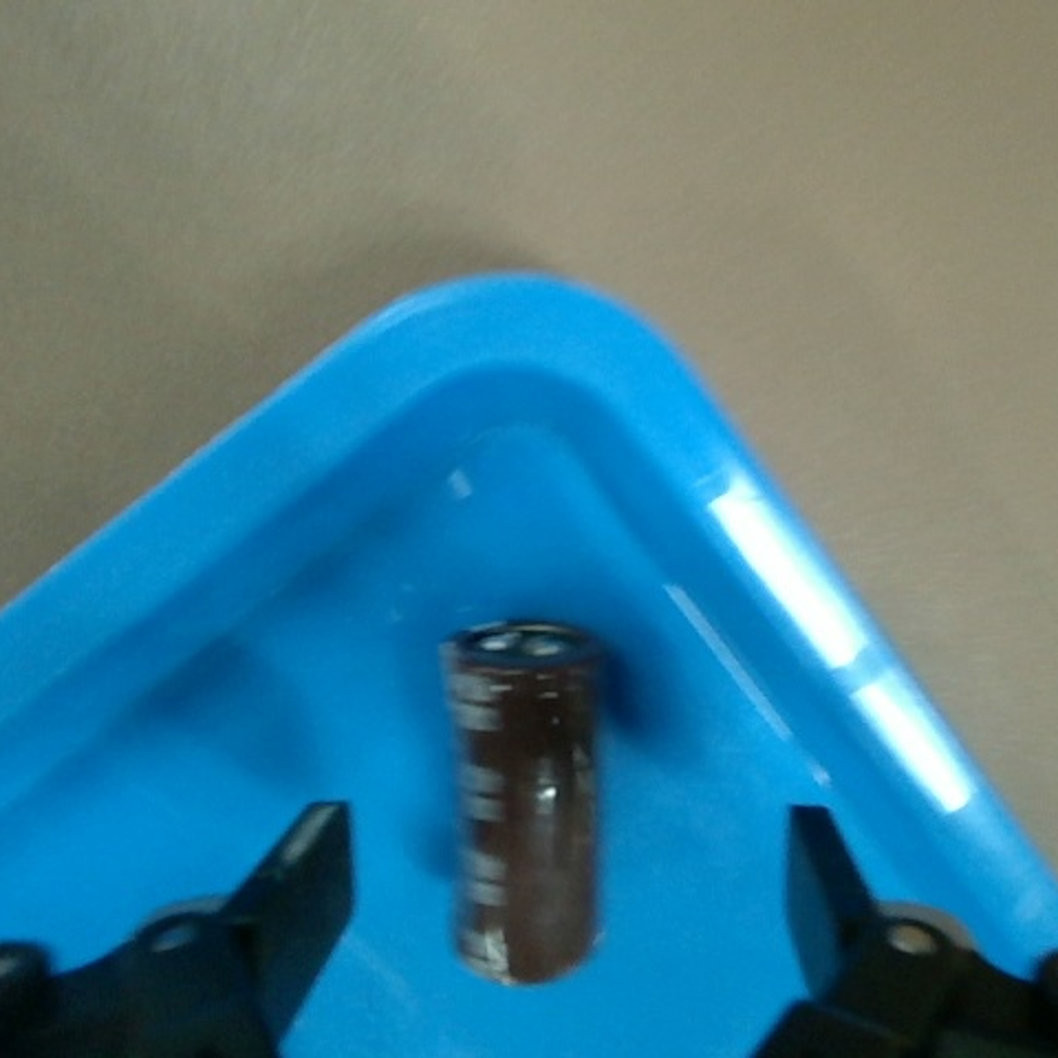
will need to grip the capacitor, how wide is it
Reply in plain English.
A grasp on the capacitor requires a jaw opening of about 2.4 cm.
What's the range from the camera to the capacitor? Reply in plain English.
Relative to the camera, the capacitor sits at a depth of 14.1 cm.
